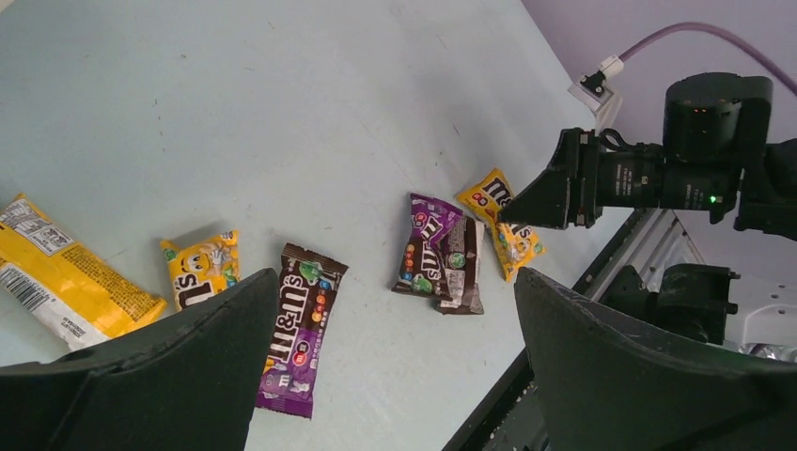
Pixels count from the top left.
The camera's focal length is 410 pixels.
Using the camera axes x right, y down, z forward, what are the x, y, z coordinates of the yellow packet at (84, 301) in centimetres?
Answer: (-21.5, 5.0, 27.1)
